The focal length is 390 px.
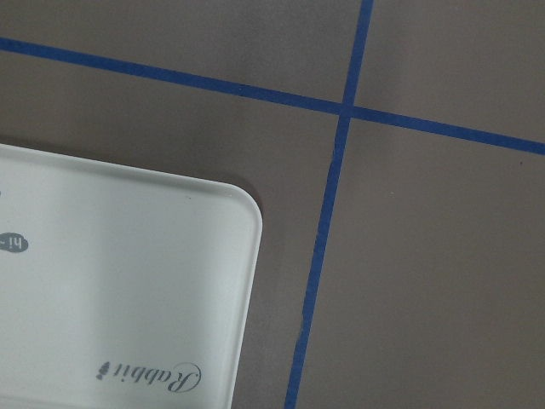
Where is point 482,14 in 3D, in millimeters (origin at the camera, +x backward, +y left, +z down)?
(-340, -182, -164)

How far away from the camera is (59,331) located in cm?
33.3

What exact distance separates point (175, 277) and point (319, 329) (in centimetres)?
13.4

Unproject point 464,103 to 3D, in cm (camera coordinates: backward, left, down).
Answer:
(-34.4, -16.8, -8.7)

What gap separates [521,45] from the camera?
0.344 m

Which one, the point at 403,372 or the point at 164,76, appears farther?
the point at 403,372

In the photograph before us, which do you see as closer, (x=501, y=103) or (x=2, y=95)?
(x=2, y=95)

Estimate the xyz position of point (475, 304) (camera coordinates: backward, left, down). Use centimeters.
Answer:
(-35.6, -18.4, 9.2)

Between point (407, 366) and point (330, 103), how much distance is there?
24.6cm

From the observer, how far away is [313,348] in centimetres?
35.0

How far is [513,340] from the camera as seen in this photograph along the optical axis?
1.181ft

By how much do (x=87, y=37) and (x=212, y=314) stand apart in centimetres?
25.5

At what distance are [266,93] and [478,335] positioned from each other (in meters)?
0.289

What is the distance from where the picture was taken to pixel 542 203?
1.161 ft

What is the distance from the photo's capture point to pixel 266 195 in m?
0.339

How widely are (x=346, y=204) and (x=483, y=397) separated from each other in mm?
222

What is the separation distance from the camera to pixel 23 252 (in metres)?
0.328

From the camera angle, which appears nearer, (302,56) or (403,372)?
(302,56)

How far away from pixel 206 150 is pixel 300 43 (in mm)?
121

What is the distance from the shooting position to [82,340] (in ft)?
1.099

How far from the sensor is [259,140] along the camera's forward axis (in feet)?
1.103
